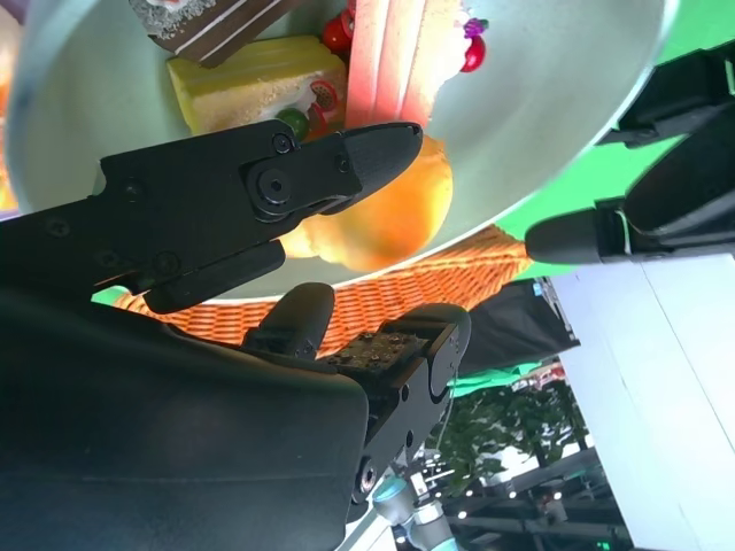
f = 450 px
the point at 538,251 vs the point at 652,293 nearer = the point at 538,251
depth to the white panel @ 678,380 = 212 centimetres
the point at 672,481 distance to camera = 218 centimetres
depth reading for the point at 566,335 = 114 centimetres
